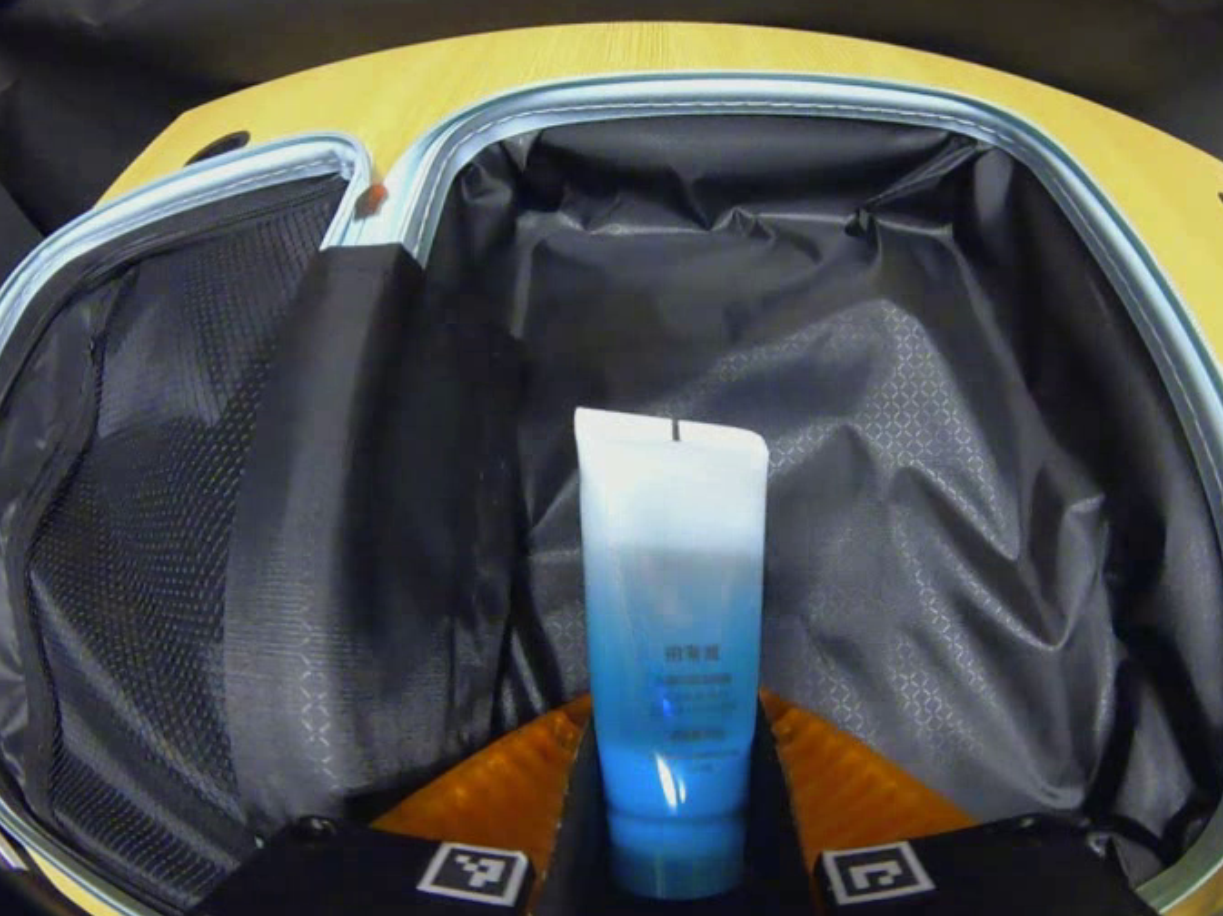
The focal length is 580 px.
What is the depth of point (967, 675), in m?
0.150
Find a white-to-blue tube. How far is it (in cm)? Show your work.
Location: (671, 655)
Opposite edges: (589, 655), (760, 655)
Span in pixels = 760 - 589 = 171 px
Actual span ≈ 3.2 cm
Distance from the camera = focal length * actual span / span in pixels = 580 * 3.2 / 171 = 10.9 cm
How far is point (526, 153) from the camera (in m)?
0.165
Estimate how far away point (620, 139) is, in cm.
16.6
